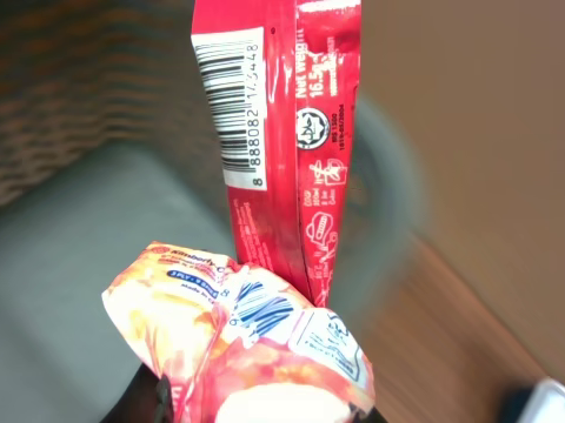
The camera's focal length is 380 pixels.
The 3D distance between point column 557, row 314 and point column 538, row 209 comes to 18.8 cm.
Point column 102, row 227 has a depth from the camera of 40.9 cm.
The camera's distance to point column 99, row 286 comes out to 38.7 cm.
Point column 538, row 209 has a depth from the camera of 50.5 cm.
